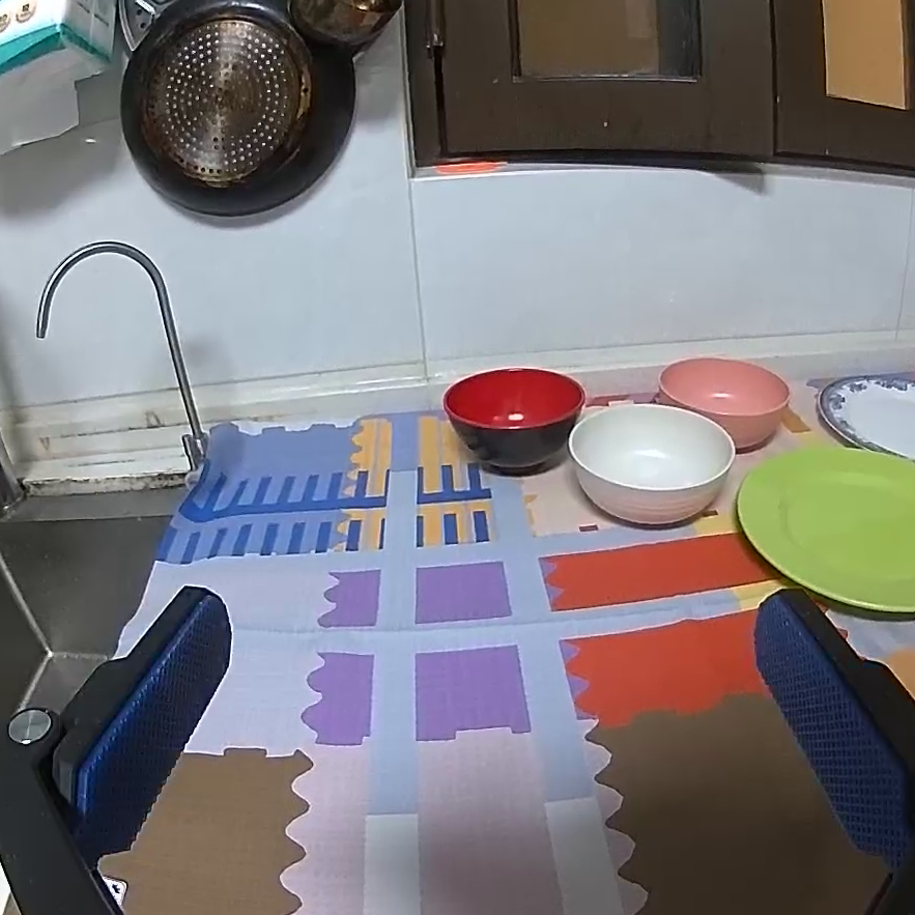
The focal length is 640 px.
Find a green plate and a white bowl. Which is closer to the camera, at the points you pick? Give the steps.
Green plate: pixel (864, 527), depth ≈ 43.1 cm
White bowl: pixel (652, 461), depth ≈ 52.5 cm
Depths: 43.1 < 52.5
Closer to the camera: green plate
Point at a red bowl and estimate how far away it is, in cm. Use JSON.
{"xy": [513, 405], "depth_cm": 59.0}
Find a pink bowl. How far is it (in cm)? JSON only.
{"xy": [744, 396], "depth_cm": 60.4}
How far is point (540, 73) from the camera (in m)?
0.585
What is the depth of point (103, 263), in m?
0.554
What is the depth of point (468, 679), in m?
0.346
